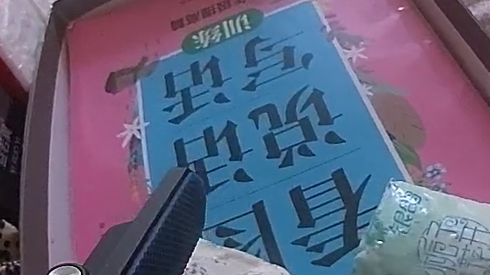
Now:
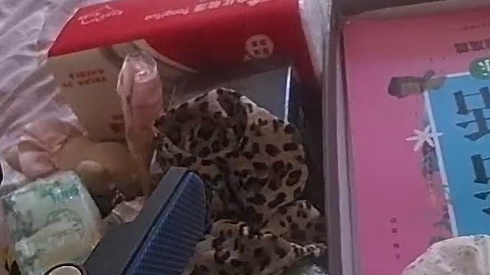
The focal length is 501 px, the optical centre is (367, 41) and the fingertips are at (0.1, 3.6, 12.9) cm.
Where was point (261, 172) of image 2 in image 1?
out of view
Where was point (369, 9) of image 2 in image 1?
[92, 7]
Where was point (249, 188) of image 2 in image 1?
out of view
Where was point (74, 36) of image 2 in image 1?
out of view
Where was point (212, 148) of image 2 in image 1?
out of view
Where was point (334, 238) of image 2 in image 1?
[33, 251]
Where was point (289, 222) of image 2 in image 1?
out of view
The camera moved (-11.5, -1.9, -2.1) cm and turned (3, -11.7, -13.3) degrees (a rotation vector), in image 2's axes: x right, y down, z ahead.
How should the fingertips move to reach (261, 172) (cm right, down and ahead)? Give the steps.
Same point in image 1: out of view, so can't triangulate
Depth by eye ≈ 20.1 cm
Right of the camera ≈ -4.4 cm
Down from the camera ≈ 5.5 cm
Offset = (right, down, depth) − fingertips = (-4.4, 5.5, 20.1) − (0.1, 3.6, 12.9) = (-4.5, 1.9, 7.2) cm
Between the fingers? no
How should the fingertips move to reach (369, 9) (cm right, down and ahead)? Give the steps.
Same point in image 1: (92, 7)
Lens distortion: too large to triangulate
Depth by eye ≈ 35.5 cm
Right of the camera = (x − centre x) × depth / focal length = (369 − 367) × 35.5 / 501 = 0.1 cm
Down from the camera = (y − centre y) × depth / focal length = (9 − 41) × 35.5 / 501 = -2.3 cm
Offset = (right, down, depth) − fingertips = (0.1, -2.3, 35.5) − (0.1, 3.6, 12.9) = (0.0, -5.9, 22.6) cm
Between the fingers? no
